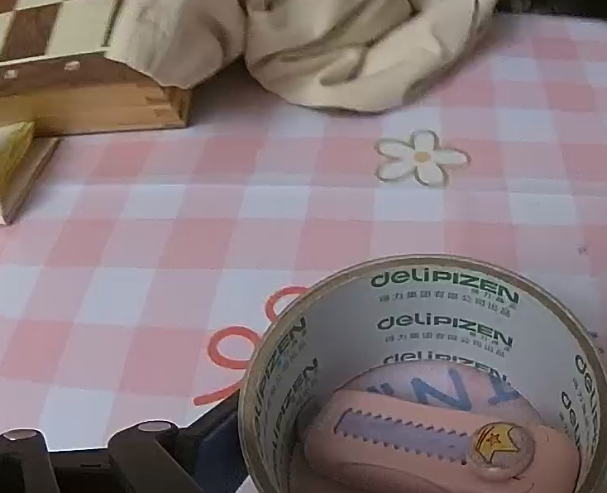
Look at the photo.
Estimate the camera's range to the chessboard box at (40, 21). 26.8 centimeters
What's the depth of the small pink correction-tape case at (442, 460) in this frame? 14.2 centimeters
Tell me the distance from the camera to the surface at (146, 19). 21.4 centimeters
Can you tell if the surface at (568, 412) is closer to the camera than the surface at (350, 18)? Yes
